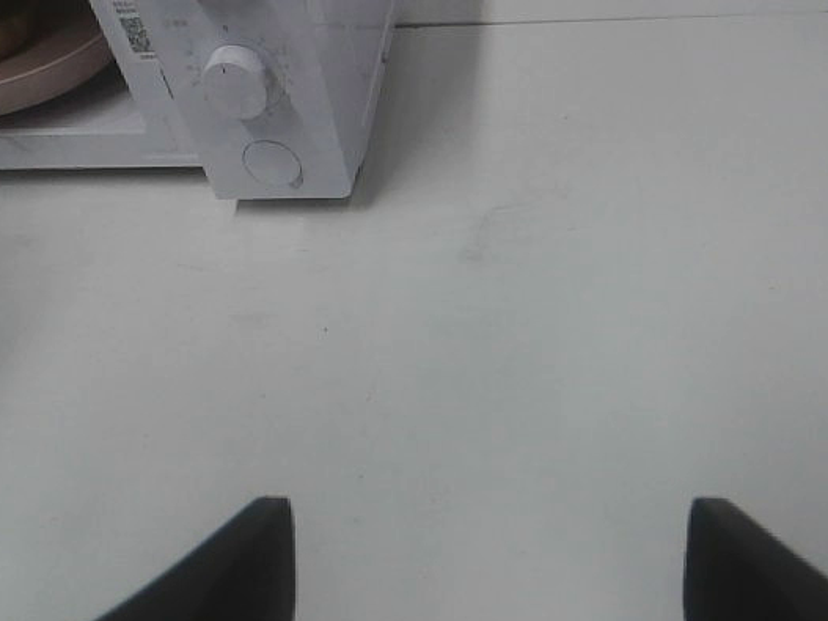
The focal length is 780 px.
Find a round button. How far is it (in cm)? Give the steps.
Position in the image: (274, 162)
Edges: (242, 164), (300, 164)
Apparent size = 300 − 242 = 58 px
Actual size ≈ 3.7 cm
Depth = focal length × actual size / apparent size = 780 × 3.7 / 58 = 49.8 cm
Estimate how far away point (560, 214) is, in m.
0.52
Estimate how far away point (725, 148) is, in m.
0.56
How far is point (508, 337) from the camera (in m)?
0.46
